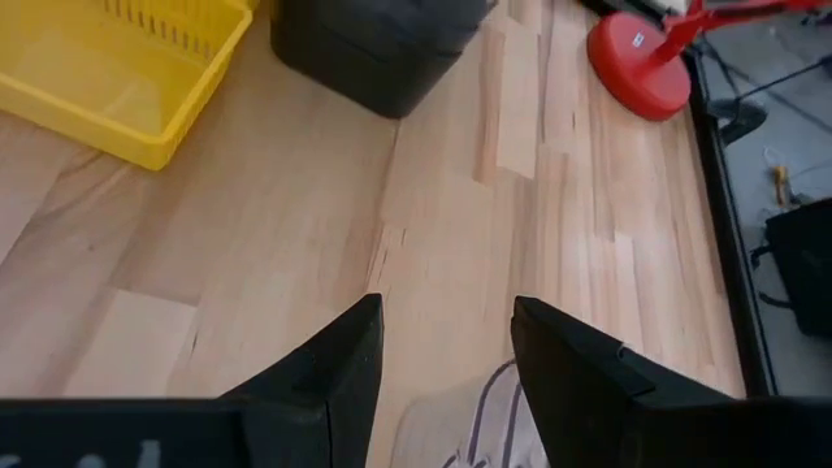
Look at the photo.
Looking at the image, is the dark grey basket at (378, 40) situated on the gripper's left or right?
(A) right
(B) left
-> B
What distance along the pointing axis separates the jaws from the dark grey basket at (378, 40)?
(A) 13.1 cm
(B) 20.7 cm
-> B
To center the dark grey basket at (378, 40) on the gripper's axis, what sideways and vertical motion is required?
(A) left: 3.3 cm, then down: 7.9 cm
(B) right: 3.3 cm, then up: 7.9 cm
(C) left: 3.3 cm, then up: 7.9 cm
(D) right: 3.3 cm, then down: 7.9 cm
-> C
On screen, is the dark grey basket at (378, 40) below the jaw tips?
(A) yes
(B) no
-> B
